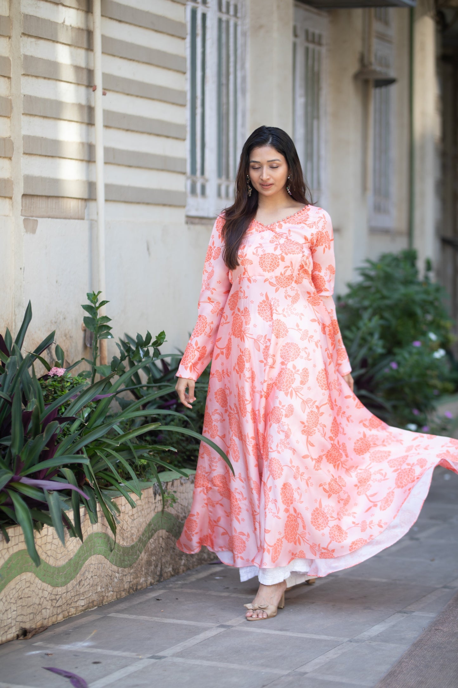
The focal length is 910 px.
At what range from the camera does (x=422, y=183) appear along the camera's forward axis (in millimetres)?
9523

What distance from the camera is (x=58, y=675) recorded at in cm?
319

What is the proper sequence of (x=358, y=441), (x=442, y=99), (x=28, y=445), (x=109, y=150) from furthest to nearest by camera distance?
(x=442, y=99)
(x=109, y=150)
(x=358, y=441)
(x=28, y=445)

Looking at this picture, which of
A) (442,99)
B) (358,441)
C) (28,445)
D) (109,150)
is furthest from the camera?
(442,99)

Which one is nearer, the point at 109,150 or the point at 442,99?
the point at 109,150

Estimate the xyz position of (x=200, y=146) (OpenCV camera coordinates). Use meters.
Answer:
(-0.20, -1.36, 6.30)

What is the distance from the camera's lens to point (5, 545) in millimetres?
3436

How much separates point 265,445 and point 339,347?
0.63m

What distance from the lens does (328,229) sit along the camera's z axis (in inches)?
161

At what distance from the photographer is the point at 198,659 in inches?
132

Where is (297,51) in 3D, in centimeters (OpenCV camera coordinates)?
(57, -241, 754)

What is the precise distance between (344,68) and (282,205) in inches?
168

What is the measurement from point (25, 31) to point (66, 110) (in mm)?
450

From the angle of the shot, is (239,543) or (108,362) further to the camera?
(108,362)

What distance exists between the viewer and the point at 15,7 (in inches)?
175

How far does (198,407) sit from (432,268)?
5.33 metres

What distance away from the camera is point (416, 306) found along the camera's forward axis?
7438mm

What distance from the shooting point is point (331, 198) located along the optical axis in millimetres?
8062

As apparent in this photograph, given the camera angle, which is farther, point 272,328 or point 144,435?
point 144,435

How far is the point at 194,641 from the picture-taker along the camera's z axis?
356 centimetres

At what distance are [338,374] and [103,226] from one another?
5.21ft

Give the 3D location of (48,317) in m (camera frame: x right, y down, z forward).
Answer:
(-0.93, -0.13, 4.68)

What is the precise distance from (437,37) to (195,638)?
8.17 meters
